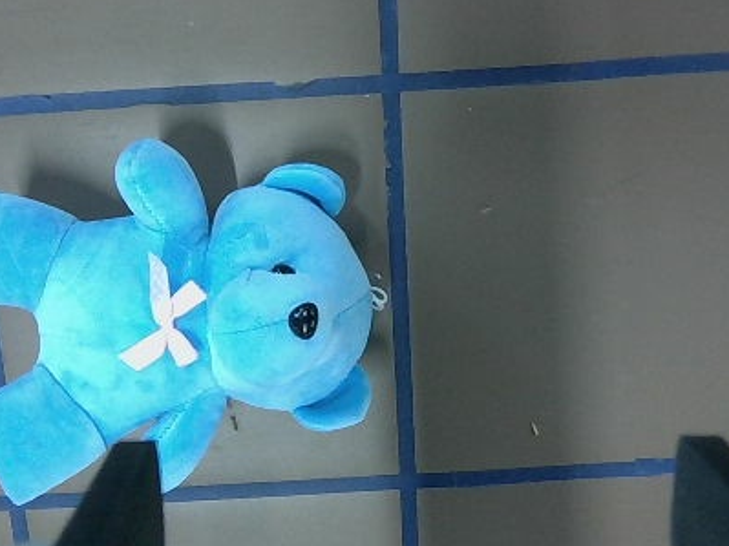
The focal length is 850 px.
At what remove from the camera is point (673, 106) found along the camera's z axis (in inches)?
18.52

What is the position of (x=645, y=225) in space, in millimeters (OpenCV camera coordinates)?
(159, -27, 481)

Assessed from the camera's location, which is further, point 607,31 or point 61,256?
point 607,31

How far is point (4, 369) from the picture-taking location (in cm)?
48.7

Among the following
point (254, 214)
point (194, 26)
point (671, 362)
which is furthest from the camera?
point (671, 362)

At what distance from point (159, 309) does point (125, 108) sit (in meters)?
0.122

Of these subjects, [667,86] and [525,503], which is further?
[525,503]

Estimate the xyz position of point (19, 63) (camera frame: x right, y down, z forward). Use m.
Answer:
(-0.189, -0.115, 0.457)

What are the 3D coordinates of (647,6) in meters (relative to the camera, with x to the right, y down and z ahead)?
(0.154, -0.146, 0.461)

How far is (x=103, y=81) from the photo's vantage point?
45.9cm

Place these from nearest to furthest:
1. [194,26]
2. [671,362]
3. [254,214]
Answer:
1. [254,214]
2. [194,26]
3. [671,362]

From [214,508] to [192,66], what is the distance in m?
0.256

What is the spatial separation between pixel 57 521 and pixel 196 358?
16.6 cm

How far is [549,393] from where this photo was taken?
0.495m

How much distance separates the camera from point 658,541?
1.676 feet

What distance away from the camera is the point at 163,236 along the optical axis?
0.422m

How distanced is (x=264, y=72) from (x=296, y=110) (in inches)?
1.08

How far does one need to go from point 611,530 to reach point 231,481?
0.227 metres

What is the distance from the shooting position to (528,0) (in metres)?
0.458

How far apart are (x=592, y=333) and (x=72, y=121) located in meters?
0.317

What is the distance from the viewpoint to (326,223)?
0.437m

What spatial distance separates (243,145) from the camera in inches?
18.36
